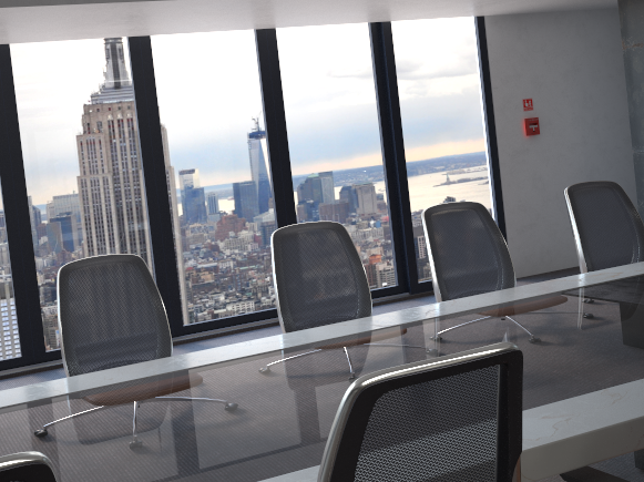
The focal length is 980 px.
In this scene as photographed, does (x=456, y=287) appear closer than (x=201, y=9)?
Yes

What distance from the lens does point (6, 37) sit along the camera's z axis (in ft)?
22.5

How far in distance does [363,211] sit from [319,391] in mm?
5728

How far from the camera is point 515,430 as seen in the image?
208 cm

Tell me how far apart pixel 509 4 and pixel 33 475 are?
7.69 meters

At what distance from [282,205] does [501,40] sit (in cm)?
280

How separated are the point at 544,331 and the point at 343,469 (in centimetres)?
215

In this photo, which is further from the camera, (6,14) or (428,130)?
(428,130)

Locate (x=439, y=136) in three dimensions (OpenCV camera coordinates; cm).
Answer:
(110, -98, 927)

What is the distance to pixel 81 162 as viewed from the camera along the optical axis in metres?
7.79

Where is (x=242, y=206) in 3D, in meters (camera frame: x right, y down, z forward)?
(-0.69, -0.30, 8.44)

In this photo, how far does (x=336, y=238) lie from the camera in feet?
16.2

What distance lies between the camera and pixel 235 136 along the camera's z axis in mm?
8389

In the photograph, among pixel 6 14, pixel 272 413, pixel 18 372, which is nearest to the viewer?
pixel 272 413

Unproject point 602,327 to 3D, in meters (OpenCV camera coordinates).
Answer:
(1.07, 0.33, 3.86)

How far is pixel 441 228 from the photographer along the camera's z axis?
16.8 ft

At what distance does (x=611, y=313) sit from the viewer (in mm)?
4106

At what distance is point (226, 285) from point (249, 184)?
889 millimetres

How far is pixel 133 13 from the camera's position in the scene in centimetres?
644

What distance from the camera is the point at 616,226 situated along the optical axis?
18.3 feet

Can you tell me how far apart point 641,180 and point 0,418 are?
7103mm

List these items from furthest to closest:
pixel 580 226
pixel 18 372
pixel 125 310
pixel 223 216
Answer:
pixel 223 216 > pixel 18 372 > pixel 580 226 > pixel 125 310

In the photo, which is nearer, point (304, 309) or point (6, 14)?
point (304, 309)
